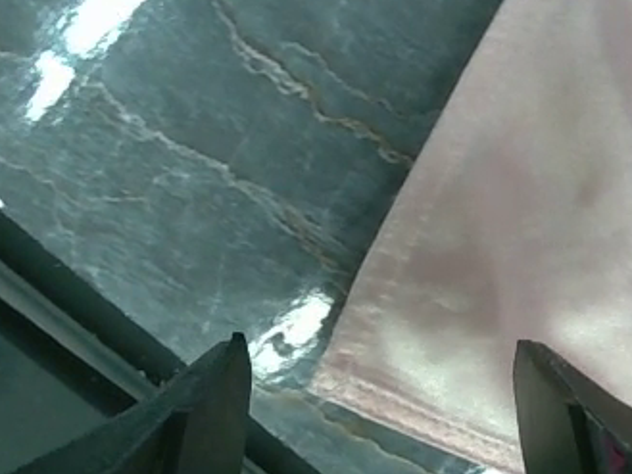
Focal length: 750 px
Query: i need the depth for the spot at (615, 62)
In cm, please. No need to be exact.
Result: 14cm
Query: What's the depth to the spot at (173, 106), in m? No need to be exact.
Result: 0.16m
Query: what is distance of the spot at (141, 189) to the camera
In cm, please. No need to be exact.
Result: 16cm
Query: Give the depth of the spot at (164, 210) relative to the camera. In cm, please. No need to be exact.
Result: 17cm
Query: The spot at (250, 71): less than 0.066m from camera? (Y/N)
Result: N
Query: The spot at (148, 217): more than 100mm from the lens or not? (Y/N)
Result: Y
